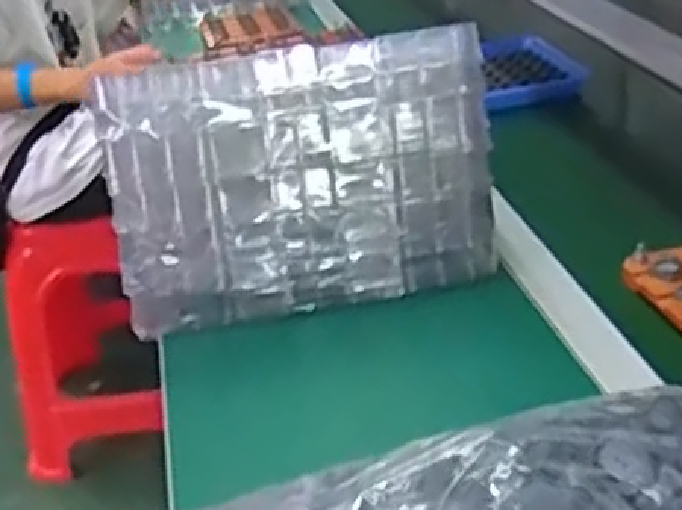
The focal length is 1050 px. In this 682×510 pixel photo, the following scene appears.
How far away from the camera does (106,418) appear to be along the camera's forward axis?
175.5 cm

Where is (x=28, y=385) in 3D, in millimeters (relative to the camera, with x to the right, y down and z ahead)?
(-510, 212, 1697)

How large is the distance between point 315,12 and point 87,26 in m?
0.367

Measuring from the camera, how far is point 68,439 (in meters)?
1.745

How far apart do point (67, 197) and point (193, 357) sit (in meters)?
0.793

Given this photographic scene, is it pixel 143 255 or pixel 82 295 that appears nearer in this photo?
pixel 143 255

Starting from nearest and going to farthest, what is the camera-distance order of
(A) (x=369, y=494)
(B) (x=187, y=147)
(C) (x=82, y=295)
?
(A) (x=369, y=494), (B) (x=187, y=147), (C) (x=82, y=295)

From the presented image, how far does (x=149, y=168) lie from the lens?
778mm

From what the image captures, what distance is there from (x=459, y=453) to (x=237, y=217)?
0.367 metres

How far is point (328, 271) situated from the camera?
2.715 ft

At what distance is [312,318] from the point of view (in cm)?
84.2

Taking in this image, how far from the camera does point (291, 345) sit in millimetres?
844

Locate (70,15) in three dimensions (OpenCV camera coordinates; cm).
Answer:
(-42.2, -37.4, 163.8)

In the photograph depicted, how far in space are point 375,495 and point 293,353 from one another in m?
0.383

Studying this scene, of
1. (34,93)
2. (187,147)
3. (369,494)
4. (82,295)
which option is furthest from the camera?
(82,295)

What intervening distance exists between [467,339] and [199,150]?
0.262 metres

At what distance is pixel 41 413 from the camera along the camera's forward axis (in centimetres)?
173.1

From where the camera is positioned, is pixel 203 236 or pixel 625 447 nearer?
pixel 625 447

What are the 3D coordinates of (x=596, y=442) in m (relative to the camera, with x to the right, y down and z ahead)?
(0.121, 0.089, 0.504)

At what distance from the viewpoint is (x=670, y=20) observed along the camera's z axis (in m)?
1.972

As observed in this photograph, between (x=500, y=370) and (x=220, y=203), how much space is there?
25.9 centimetres

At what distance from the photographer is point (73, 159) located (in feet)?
5.016

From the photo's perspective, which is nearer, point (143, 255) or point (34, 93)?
point (143, 255)
